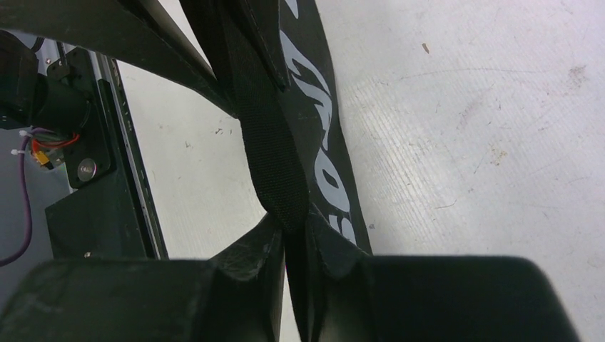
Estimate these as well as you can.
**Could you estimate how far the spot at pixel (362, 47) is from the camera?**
0.327 m

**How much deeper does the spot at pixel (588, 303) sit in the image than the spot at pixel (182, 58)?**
0.129 m

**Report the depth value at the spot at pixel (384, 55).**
0.319 m

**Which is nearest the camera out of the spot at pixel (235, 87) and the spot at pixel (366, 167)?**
the spot at pixel (235, 87)

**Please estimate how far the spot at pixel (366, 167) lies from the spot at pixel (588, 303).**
0.203 m

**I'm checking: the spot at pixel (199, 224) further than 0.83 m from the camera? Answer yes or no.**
no

